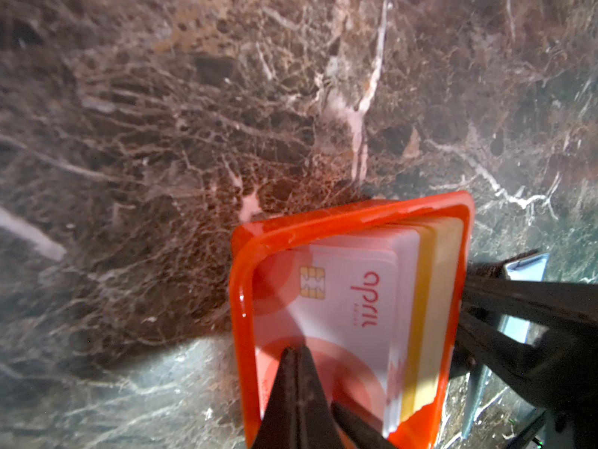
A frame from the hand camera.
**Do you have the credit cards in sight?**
yep

